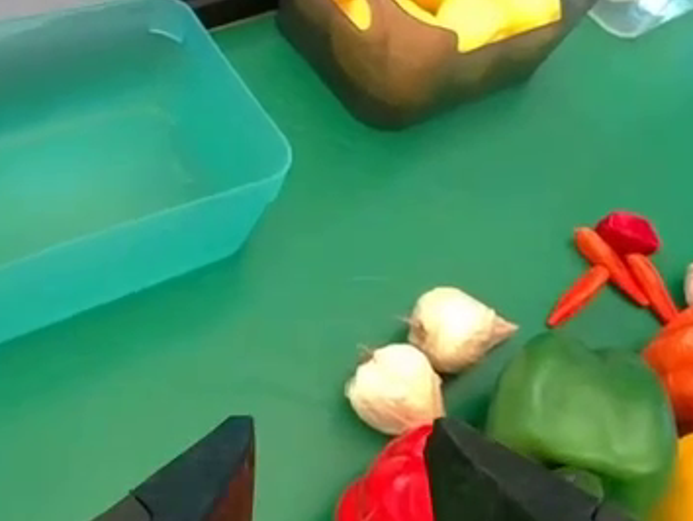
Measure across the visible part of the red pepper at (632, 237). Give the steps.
Real size: about 3.4 cm
Edge pixels: (608, 213), (648, 253)
Size in pixels = sqrt((648 - 608)^2 + (253 - 213)^2) = 57 px
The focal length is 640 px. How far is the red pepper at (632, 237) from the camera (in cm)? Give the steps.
Depth = focal length * real size / size in pixels = 640 * 3.4 / 57 = 38.2 cm
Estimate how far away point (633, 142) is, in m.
0.455
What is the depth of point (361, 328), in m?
0.329
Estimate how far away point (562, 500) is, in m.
0.075
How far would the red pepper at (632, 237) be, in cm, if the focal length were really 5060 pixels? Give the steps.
Depth = focal length * real size / size in pixels = 5060 * 3.4 / 57 = 301.8 cm
